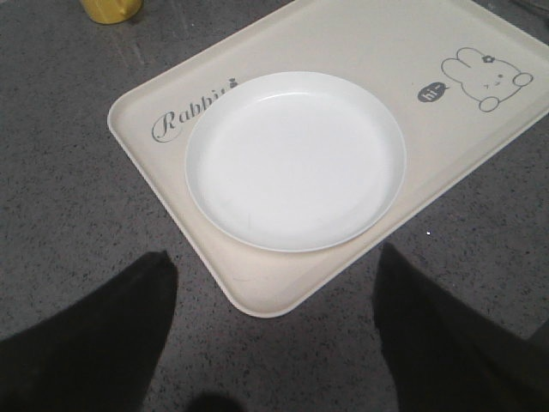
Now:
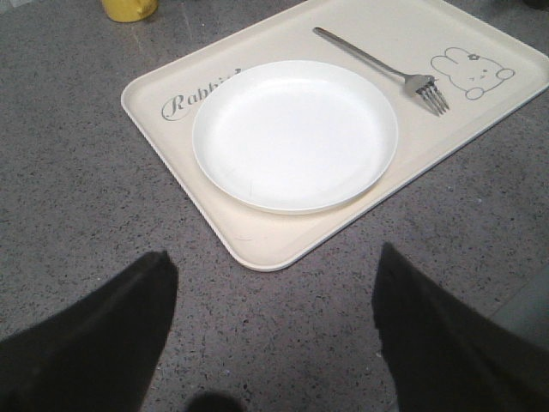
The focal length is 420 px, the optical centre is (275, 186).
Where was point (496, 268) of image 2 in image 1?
[510, 310]
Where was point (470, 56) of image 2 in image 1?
[484, 58]
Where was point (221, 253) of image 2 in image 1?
[220, 295]
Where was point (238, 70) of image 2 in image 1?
[232, 81]
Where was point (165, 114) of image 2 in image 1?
[156, 135]
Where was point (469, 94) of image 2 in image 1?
[483, 105]
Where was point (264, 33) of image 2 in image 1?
[259, 34]
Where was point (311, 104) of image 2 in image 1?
[312, 120]
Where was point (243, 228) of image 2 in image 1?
[242, 268]
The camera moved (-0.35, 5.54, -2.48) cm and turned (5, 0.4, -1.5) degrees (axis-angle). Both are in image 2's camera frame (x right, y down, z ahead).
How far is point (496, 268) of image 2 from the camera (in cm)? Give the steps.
In image 1: (510, 310)
Lens distortion: small
Without the rotation = (510, 310) rotated by (-5, -0.4, 1.5) degrees = (509, 357)
Disparity in y = 357 − 268 = 89 px
Pixels from centre = 357 − 186 = 171 px
Depth = (focal length × move down − pixels from centre × move ahead) ÷ disparity = (420 × 5.54 − 171 × (-2.48)) ÷ 89 = (2326.8 − (-424.08)) ÷ 89 = 2750.88 ÷ 89 = 30.9 cm
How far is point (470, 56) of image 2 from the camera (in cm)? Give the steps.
In image 1: (484, 58)
Lens distortion: small
Without the rotation = (484, 58) rotated by (-5, -0.4, 1.5) degrees = (479, 103)
Disparity in y = 103 − 56 = 47 px
Pixels from centre = 103 − 186 = -83 px
Depth = (focal length × move down − pixels from centre × move ahead) ÷ disparity = (420 × 5.54 − (-83) × (-2.48)) ÷ 47 = (2326.8 − 205.84) ÷ 47 = 2120.96 ÷ 47 = 45.1 cm
